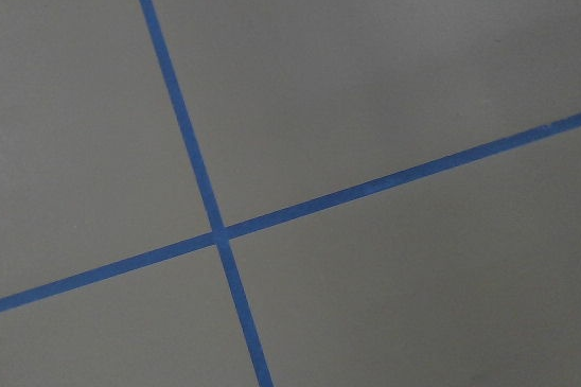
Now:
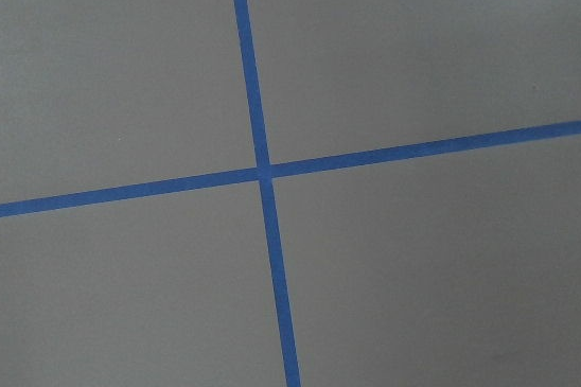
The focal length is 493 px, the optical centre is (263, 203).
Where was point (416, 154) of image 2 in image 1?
[360, 194]
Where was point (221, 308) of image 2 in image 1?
[199, 376]
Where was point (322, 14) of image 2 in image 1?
[250, 78]
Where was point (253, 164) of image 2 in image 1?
[208, 230]
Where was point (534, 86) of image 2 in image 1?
[457, 113]
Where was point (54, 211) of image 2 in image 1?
[21, 308]
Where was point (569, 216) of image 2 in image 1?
[514, 228]
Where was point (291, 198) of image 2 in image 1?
[249, 256]
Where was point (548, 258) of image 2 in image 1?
[502, 271]
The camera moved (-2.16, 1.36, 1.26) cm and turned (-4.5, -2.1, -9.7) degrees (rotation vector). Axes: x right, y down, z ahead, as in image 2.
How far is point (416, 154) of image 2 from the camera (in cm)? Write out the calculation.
Match in image 1: (360, 194)
Lens distortion: small
With the camera's turn undone = (360, 194) rotated by (4.5, 2.1, 9.7) degrees = (383, 173)
Parallax in x = 383 - 416 = -33 px
Pixels from centre = 383 - 263 = 120 px
Depth = (focal length * move right - pixels from centre * move ahead) / parallax = (493 * (-2.16) - 120 * 1.26) / (-33) = (-1064.88 - 151.2) / (-33) = -1216.08 / (-33) = 36.9 cm
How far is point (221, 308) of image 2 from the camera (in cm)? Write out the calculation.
Match in image 1: (199, 376)
Lens distortion: small
With the camera's turn undone = (199, 376) rotated by (4.5, 2.1, 9.7) degrees = (194, 322)
Parallax in x = 194 - 221 = -27 px
Pixels from centre = 194 - 263 = -69 px
Depth = (focal length * move right - pixels from centre * move ahead) / parallax = (493 * (-2.16) - (-69) * 1.26) / (-27) = (-1064.88 - (-86.94)) / (-27) = -977.94 / (-27) = 36.2 cm
